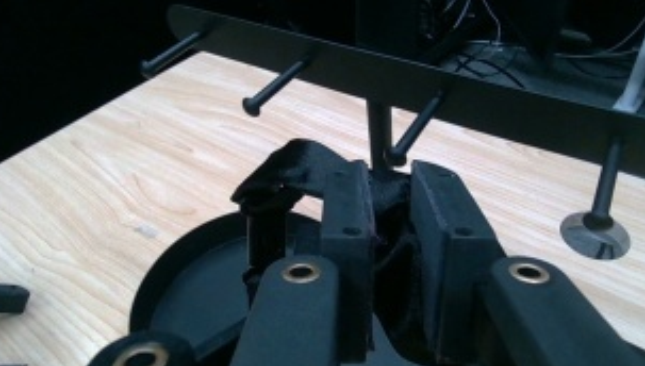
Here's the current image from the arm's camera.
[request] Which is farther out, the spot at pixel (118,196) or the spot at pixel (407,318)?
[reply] the spot at pixel (118,196)
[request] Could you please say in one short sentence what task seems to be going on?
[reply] The gripper seems to be handling a dark, soft-looking item near a rack with pegs, perhaps to hang it up.
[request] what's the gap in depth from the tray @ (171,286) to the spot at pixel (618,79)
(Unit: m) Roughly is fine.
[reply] 1.23 meters
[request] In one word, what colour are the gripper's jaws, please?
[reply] Black
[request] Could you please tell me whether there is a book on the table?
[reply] No, there is no book on the table.
